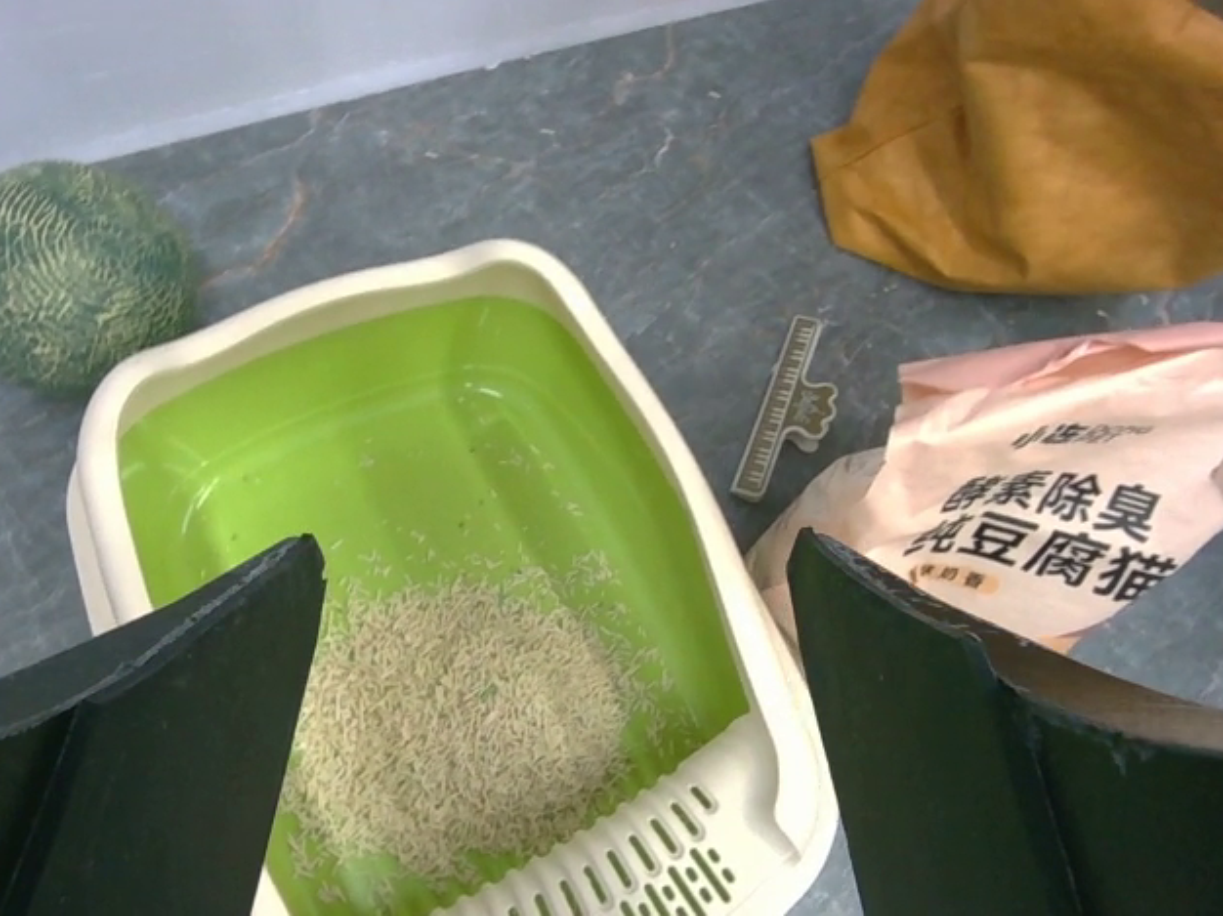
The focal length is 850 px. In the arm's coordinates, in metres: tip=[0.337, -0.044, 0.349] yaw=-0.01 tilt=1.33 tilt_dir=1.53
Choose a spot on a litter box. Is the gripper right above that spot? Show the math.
Litter box: at (411, 413)
Going straight down, the gripper lands at: (475, 748)
Gap right in the picture ≈ -0.047 m
Gap up in the picture ≈ 0.195 m
Picture right, in the arm's axes = (cos(yaw), sin(yaw)) = (cos(-0.01), sin(-0.01)) = (1.000, -0.010)
Picture up, in the arm's axes = (-sin(yaw), cos(yaw)) = (0.010, 1.000)
Move = gap right * picture right + gap up * picture up = -0.047 * (1.000, -0.010) + 0.195 * (0.010, 1.000) = (-0.045, 0.195) m
Target = tip + move = (0.337, -0.044) + (-0.045, 0.195) = (0.292, 0.151) m
Length of the move = sqrt((-0.045)^2 + 0.195^2) = 0.200 m
Lined up (within 0.02 m)? 0.200 >= 0.02, so no
